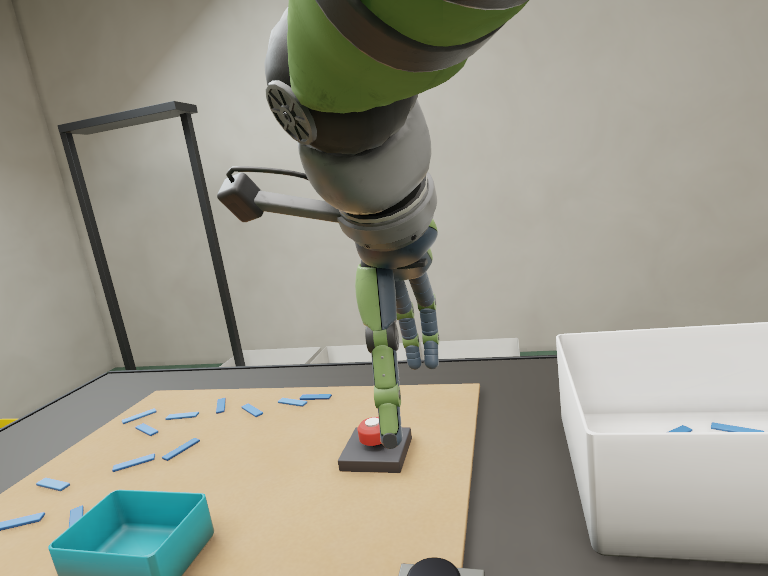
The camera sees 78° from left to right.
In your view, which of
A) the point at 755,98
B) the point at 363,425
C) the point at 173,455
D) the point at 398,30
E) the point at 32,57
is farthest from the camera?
the point at 32,57

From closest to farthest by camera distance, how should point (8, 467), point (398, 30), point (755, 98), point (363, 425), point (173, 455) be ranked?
point (398, 30)
point (363, 425)
point (173, 455)
point (8, 467)
point (755, 98)

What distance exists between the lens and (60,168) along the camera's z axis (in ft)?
10.80

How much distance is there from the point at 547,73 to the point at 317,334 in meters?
2.04

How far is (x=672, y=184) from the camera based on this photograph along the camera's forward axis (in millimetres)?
2441

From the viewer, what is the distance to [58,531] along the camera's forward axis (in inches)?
24.65

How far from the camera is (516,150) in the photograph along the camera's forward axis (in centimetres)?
257.5

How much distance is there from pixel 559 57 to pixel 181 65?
7.209ft

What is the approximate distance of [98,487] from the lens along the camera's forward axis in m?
0.71

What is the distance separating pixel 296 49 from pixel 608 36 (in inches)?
106.32

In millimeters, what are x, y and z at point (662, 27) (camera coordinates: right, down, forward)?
(1344, -1257, 2283)

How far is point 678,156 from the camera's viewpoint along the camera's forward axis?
2.40 meters

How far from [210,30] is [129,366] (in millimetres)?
2043

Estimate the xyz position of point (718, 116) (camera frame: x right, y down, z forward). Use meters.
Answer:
(1.640, -0.841, 2.321)

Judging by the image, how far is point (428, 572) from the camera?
0.44 metres

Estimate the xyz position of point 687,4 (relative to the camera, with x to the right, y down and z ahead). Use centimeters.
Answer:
(143.5, -134.1, 223.8)

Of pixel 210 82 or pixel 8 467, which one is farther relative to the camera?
pixel 210 82

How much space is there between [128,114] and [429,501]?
2487mm

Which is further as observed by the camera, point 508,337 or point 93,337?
point 93,337

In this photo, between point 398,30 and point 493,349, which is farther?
point 493,349

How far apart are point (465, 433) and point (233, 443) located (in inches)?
15.06

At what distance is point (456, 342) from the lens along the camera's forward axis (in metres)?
2.67

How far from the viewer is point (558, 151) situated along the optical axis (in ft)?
8.29
